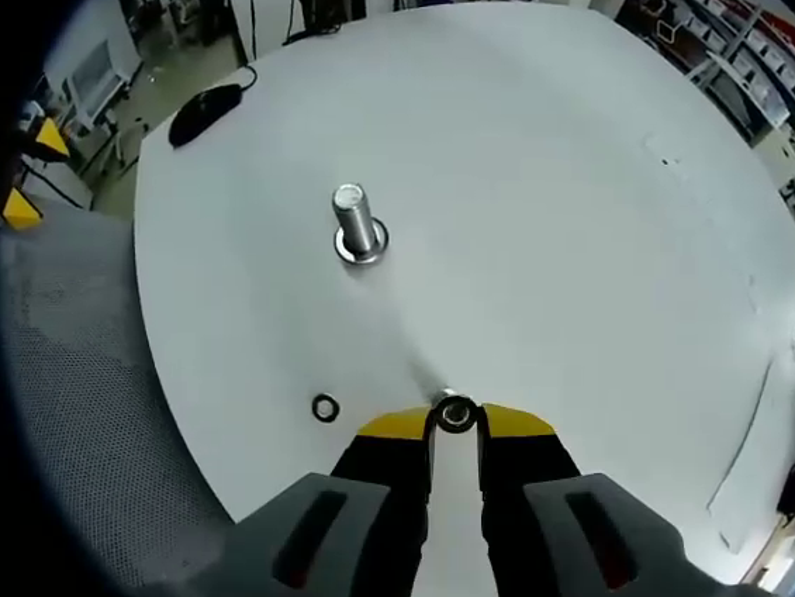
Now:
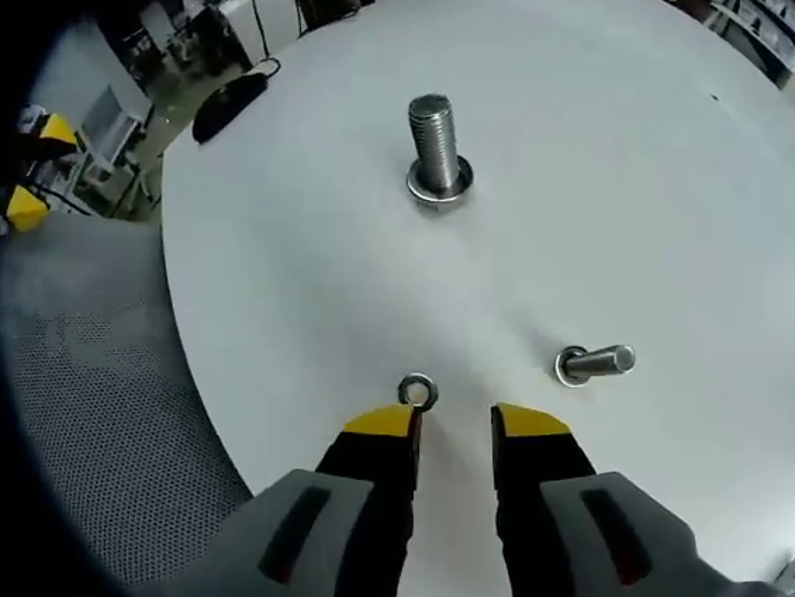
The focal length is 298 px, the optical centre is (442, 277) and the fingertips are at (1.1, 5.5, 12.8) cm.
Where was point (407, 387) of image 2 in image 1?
[317, 404]
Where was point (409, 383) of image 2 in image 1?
[318, 400]
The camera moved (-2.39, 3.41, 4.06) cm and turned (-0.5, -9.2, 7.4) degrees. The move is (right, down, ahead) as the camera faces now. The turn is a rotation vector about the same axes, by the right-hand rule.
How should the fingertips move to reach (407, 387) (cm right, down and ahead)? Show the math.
Match in image 1: (317, 404)
Lens distortion: too large to triangulate
Depth ≈ 13.9 cm
Right of the camera ≈ -1.7 cm
Down from the camera ≈ 5.4 cm
Offset = (right, down, depth) - fingertips = (-1.7, 5.4, 13.9) - (1.1, 5.5, 12.8) = (-2.8, -0.1, 1.1) cm
Between the fingers? maybe
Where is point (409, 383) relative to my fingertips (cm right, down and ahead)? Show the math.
Match in image 1: (318, 400)
Lens distortion: too large to triangulate
Depth ≈ 14.0 cm
Right of the camera ≈ -1.6 cm
Down from the camera ≈ 5.2 cm
Offset = (right, down, depth) - fingertips = (-1.6, 5.2, 14.0) - (1.1, 5.5, 12.8) = (-2.7, -0.3, 1.2) cm
Between the fingers? maybe
